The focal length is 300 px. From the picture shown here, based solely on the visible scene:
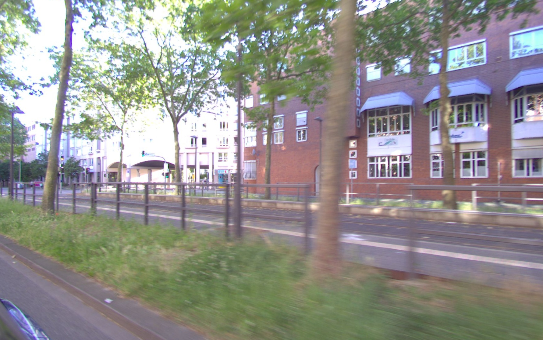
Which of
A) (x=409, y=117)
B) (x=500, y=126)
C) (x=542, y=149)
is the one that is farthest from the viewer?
(x=409, y=117)

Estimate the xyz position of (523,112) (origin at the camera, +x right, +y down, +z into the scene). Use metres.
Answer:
(18.64, -4.12, 22.66)

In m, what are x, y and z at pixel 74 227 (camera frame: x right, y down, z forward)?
(-4.79, 1.36, 7.35)

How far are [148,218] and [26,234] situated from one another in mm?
2712

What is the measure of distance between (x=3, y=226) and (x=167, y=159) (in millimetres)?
49378

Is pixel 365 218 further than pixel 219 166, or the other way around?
pixel 219 166

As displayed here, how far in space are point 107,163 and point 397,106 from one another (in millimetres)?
56806

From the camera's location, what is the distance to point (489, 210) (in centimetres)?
1130

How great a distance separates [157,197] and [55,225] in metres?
14.4

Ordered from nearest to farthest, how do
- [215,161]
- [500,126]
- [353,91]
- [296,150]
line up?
[353,91] → [500,126] → [296,150] → [215,161]

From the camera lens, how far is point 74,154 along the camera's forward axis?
72.6 metres

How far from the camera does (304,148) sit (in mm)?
34063

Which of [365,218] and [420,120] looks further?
[420,120]

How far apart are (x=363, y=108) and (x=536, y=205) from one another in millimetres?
14504

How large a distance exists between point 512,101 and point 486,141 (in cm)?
317

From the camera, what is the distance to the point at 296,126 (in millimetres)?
34794

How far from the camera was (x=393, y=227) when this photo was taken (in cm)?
879

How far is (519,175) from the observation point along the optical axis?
22.3 m

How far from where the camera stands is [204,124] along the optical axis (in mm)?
56496

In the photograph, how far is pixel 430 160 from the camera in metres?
26.1

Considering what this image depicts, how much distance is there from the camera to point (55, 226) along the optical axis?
7.86m

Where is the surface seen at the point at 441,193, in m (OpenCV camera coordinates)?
(14.22, 1.92, 25.40)

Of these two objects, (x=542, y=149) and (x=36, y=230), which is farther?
(x=542, y=149)
